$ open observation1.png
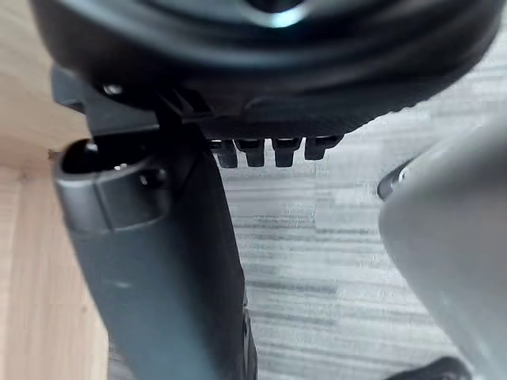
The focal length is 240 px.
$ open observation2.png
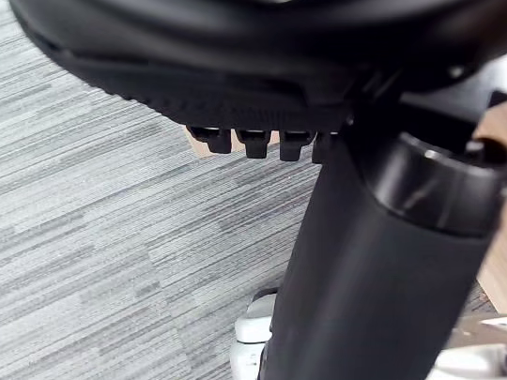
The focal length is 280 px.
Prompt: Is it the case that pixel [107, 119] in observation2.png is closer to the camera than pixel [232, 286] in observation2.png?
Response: Nope.

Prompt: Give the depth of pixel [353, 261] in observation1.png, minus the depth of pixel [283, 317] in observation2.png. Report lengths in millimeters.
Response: 493 mm.

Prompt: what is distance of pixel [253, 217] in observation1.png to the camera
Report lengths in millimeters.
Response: 639 mm.

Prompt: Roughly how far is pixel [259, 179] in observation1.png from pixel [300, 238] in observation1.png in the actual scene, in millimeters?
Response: 188 mm.

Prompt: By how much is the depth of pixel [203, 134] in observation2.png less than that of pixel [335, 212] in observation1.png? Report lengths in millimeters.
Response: 463 mm.

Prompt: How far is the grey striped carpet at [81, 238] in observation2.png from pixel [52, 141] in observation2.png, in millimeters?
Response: 252 mm.

